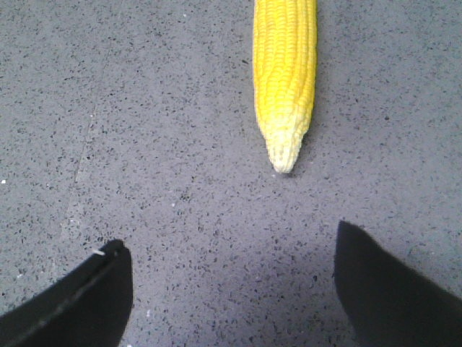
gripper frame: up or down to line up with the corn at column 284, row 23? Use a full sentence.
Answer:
For pointing at the corn at column 284, row 23, the required vertical shift in the gripper's frame is up.
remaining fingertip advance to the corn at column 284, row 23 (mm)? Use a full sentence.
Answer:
For the fingertips to be even with the corn at column 284, row 23, the arm must advance 195 mm.
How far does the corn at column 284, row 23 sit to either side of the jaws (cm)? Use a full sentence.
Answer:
The off-center distance of the corn at column 284, row 23 from the gripper centerline is 3.8 cm to the right.
